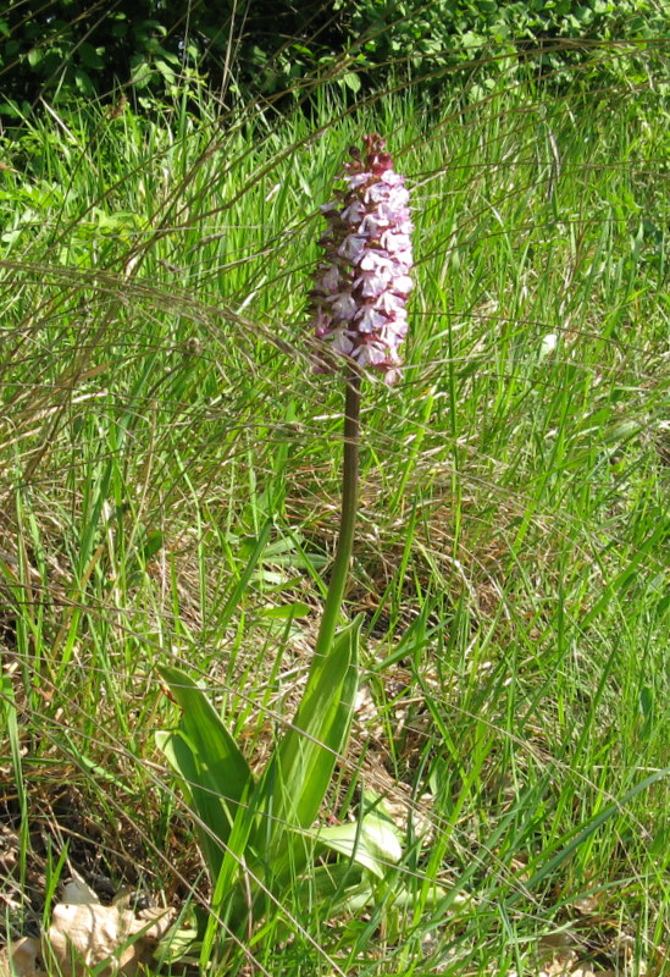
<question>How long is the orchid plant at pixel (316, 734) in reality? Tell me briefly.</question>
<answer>The span of the orchid plant at pixel (316, 734) along its longest direction is 18.1 in.</answer>
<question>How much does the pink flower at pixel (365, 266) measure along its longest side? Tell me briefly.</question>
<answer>The longest visible dimension of the pink flower at pixel (365, 266) is 5.2 in.</answer>
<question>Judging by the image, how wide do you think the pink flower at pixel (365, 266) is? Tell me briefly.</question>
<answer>The estimated width of the pink flower at pixel (365, 266) is 2.0 in.</answer>
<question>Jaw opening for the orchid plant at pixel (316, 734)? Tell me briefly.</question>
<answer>Side to side, the width of the orchid plant at pixel (316, 734) is about 4.5 in.</answer>
